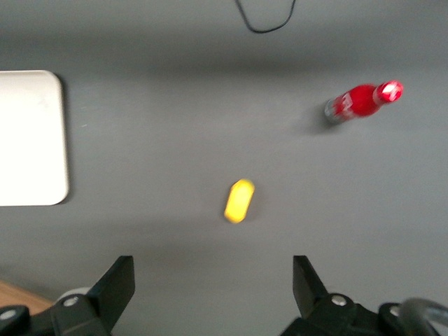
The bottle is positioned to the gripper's right.
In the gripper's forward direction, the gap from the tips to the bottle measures 258 mm.
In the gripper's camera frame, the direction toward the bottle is up.
